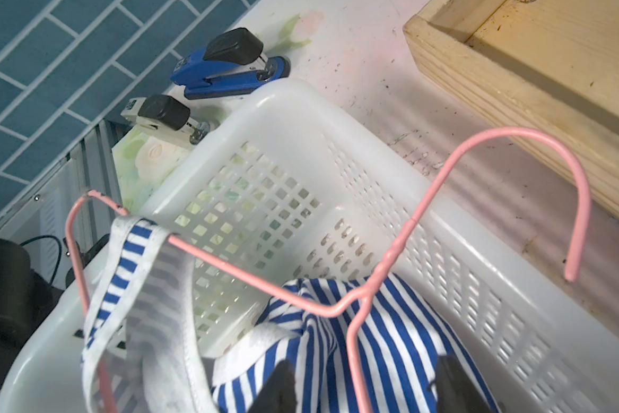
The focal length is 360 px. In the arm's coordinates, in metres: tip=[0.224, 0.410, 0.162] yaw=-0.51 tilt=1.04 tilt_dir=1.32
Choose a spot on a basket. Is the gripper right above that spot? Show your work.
Basket: at (294, 196)
Going straight down, the gripper lands at: (458, 382)
Offset right in the image ≈ -0.098 m
Offset up in the image ≈ 0.111 m
Image right, in the arm's axes = (cos(yaw), sin(yaw)) = (cos(-0.51), sin(-0.51)) = (0.873, -0.488)
Image up, in the arm's axes = (-sin(yaw), cos(yaw)) = (0.488, 0.873)
Move = offset right × image right + offset up × image up = -0.098 × (0.873, -0.488) + 0.111 × (0.488, 0.873) = (-0.031, 0.145) m
Target = tip + move = (0.224, 0.410) + (-0.031, 0.145) = (0.193, 0.555) m
Distance to move = √((-0.031)² + 0.145²) = 0.148 m
Lined up (within 0.02 m)? 0.148 ≥ 0.02, so no
